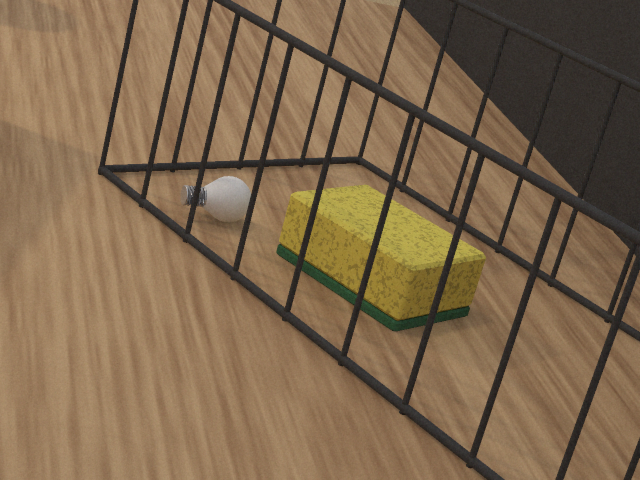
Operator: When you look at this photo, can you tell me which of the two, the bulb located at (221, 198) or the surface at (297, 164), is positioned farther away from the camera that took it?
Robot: The surface at (297, 164), by depth.
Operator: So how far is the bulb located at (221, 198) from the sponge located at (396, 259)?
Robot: Around 12.4 centimeters.
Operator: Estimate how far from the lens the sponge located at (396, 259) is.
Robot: The sponge located at (396, 259) sits about 73.8 centimeters away.
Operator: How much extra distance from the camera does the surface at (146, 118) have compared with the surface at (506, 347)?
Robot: It's 34.8 centimeters deeper.
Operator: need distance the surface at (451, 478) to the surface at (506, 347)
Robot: 6.2 centimeters
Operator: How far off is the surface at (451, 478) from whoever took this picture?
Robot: That's 62.1 centimeters.
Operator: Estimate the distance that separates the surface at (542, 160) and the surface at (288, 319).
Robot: approx 43.5 centimeters
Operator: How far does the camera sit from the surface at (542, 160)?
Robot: I'd estimate 109.9 centimeters.
